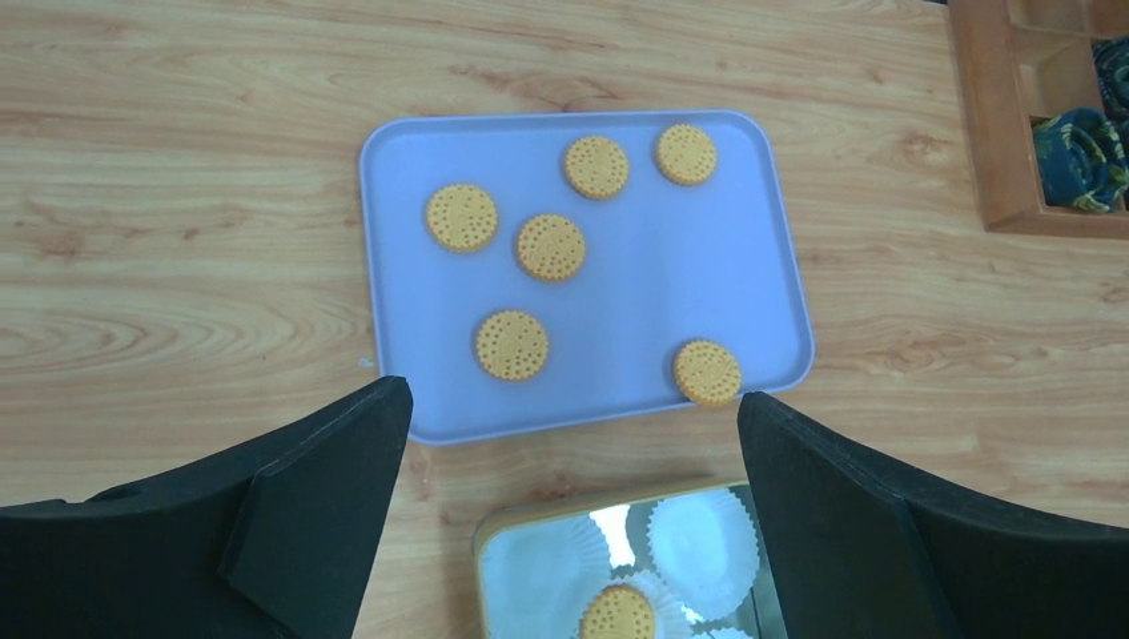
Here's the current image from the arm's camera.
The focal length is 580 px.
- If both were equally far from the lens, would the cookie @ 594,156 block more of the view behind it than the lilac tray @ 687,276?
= no
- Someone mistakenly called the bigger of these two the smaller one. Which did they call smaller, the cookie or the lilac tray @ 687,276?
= the lilac tray
